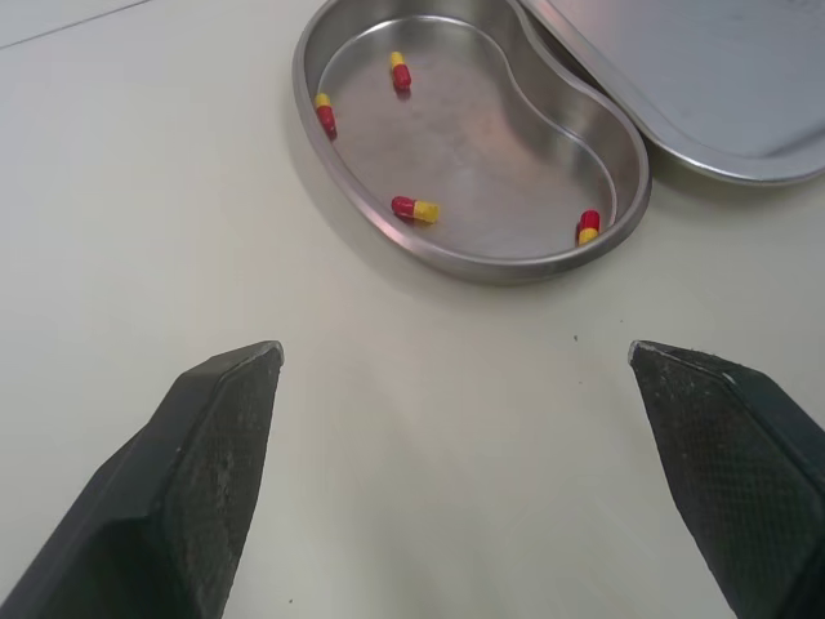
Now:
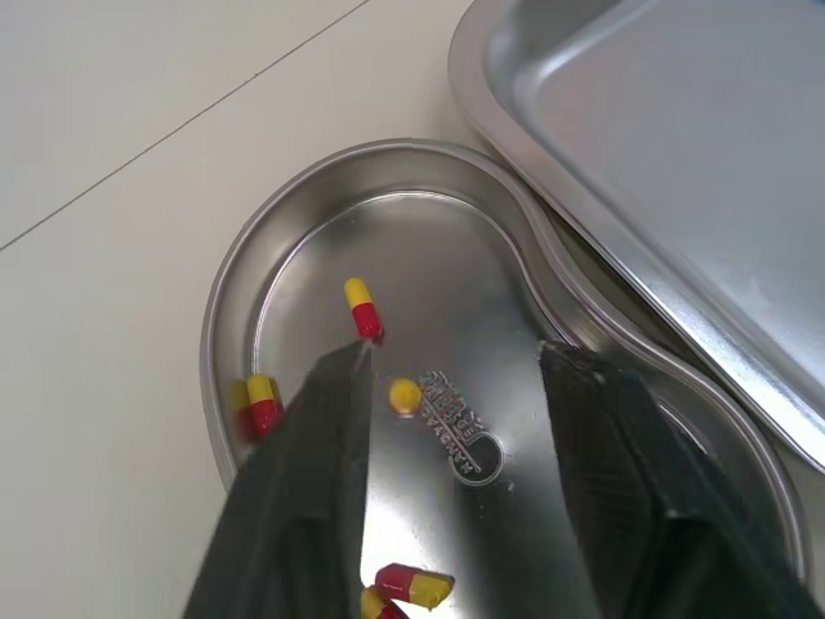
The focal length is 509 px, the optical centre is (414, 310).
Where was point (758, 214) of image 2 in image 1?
[658, 70]
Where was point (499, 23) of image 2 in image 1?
out of view
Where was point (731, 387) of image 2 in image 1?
[626, 114]
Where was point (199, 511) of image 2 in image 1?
[268, 168]
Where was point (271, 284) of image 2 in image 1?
[333, 56]
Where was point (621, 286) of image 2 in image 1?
[570, 67]
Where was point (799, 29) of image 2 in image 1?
out of view
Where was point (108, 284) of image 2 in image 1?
[205, 41]
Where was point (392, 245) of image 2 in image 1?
[423, 45]
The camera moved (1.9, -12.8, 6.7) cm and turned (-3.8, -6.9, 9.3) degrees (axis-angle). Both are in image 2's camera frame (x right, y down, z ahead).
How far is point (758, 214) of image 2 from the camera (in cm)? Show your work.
Same point in image 1: (658, 70)
Lens distortion: small
With the camera's turn undone = (658, 70) rotated by (3.8, 6.9, -9.3) degrees = (699, -36)
Shift in y = -36 − 214 = -250 px
Pixels from centre = -36 − 310 = -346 px
Depth = (focal length × move down − pixels from centre × move ahead) ÷ shift = (509 × (-12.8) − (-346) × 6.7) ÷ (-250) = (-6515.2 − (-2318.2)) ÷ (-250) = -4197 ÷ (-250) = 16.8 cm
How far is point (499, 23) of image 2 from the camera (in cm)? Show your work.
Same point in image 1: out of view, so can't triangulate
Depth ≈ 17.5 cm
